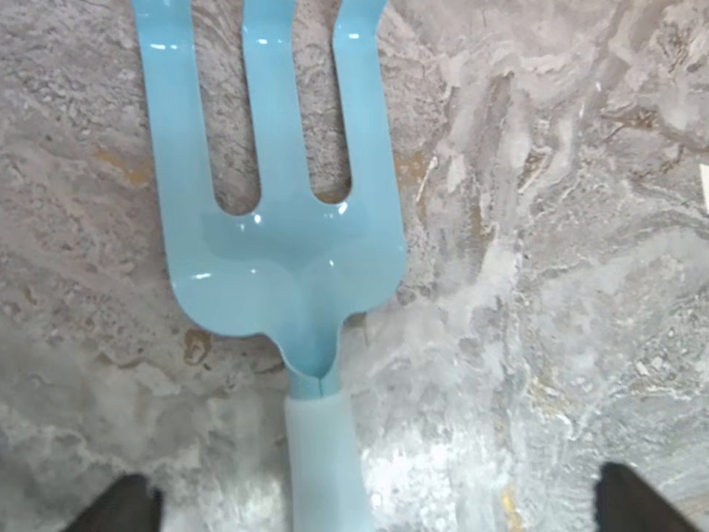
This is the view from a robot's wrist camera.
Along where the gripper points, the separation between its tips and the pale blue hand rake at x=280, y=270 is 5 centimeters.
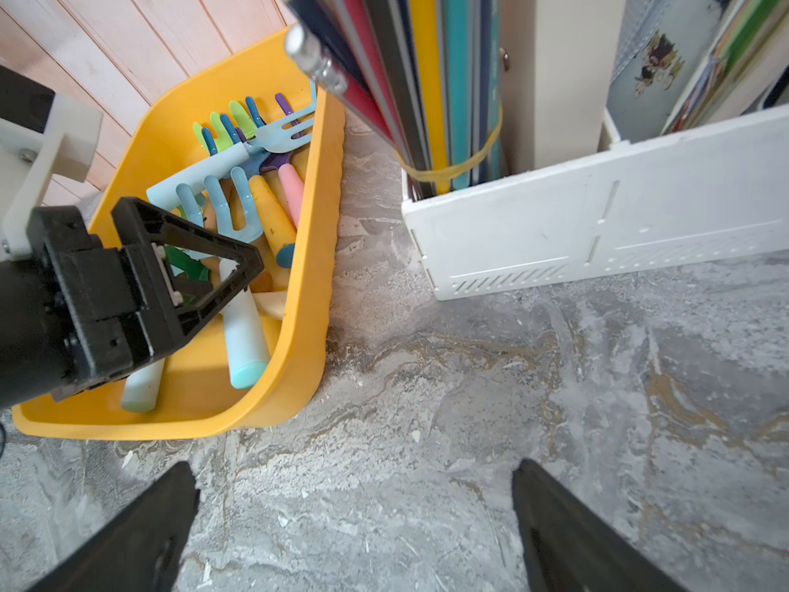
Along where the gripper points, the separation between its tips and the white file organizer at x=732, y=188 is 7 centimeters.
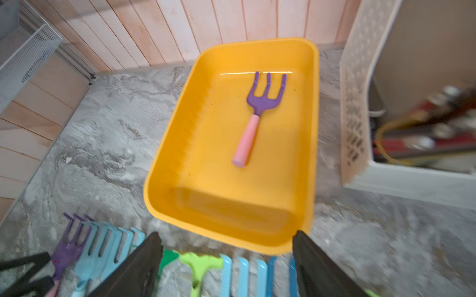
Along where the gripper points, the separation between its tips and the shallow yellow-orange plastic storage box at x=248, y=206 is 15 centimeters.
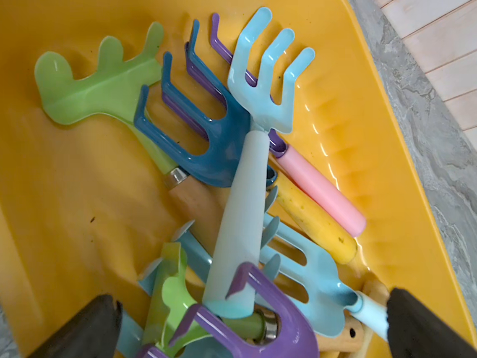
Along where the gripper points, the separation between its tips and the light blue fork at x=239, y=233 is 5 centimeters.
